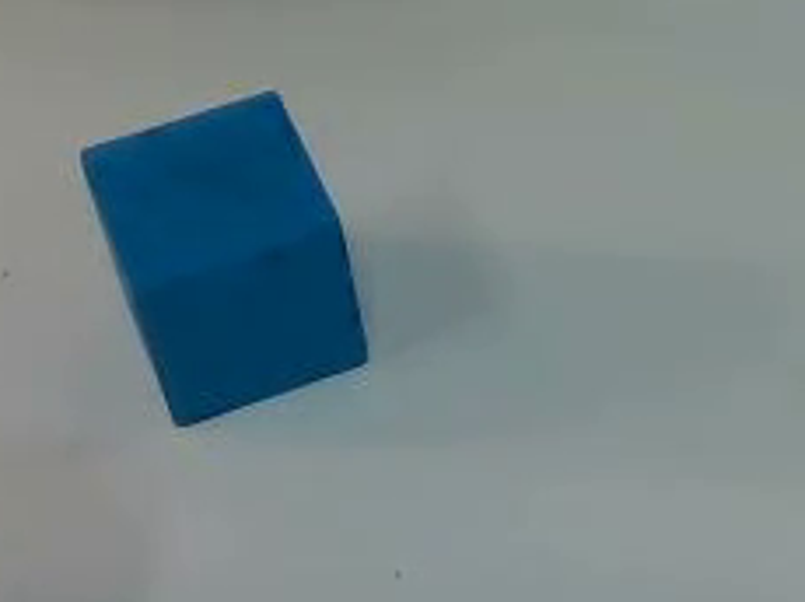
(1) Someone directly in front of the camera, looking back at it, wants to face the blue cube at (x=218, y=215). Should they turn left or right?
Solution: Right
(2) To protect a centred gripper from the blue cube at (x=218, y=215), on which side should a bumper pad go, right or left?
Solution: Left
